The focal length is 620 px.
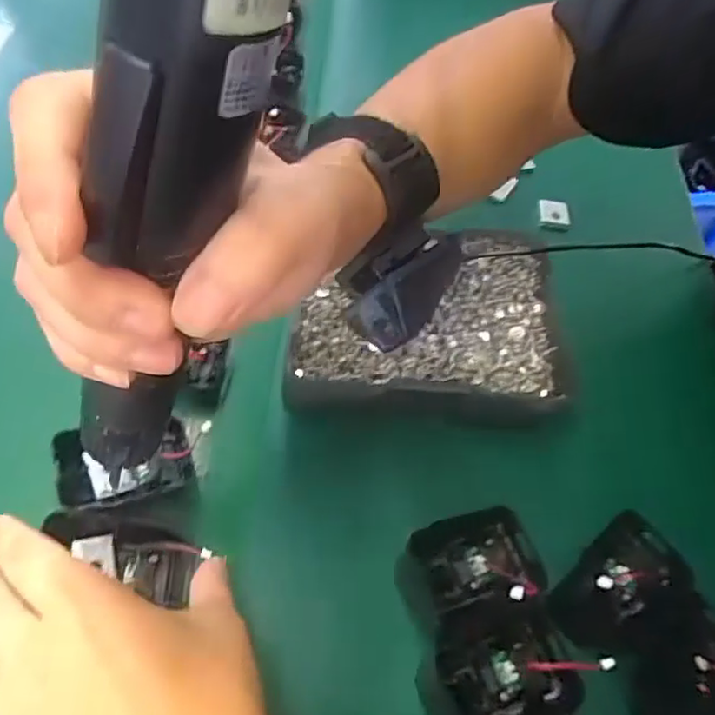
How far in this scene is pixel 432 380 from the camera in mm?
351

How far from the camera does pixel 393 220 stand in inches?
10.41

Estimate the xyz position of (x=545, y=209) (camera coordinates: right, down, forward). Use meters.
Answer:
(0.135, -0.112, 0.470)

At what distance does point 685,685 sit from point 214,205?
318 millimetres

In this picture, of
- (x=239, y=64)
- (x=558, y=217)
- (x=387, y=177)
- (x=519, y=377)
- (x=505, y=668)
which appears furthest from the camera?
(x=558, y=217)

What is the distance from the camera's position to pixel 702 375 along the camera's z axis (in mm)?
435

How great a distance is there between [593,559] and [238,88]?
0.311 m

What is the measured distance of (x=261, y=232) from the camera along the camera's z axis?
15.0 centimetres

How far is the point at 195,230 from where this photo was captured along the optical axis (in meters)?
0.163

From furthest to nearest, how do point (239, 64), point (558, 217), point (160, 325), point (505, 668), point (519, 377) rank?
point (558, 217), point (519, 377), point (505, 668), point (160, 325), point (239, 64)

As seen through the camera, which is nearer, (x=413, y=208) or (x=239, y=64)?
(x=239, y=64)

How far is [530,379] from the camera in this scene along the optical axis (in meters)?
0.366

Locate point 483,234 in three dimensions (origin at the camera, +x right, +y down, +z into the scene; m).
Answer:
(0.076, -0.080, 0.396)

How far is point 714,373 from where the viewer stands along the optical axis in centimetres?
43.5

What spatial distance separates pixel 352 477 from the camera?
0.400 metres

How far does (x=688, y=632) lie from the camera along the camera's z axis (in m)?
0.340

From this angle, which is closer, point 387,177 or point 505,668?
point 387,177

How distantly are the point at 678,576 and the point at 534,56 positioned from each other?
268 mm

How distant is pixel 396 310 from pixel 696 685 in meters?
0.229

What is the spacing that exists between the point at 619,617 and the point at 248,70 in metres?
0.325

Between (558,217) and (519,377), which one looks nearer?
(519,377)

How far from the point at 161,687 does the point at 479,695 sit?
16.6 centimetres

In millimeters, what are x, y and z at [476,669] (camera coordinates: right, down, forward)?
(52, 143, 317)
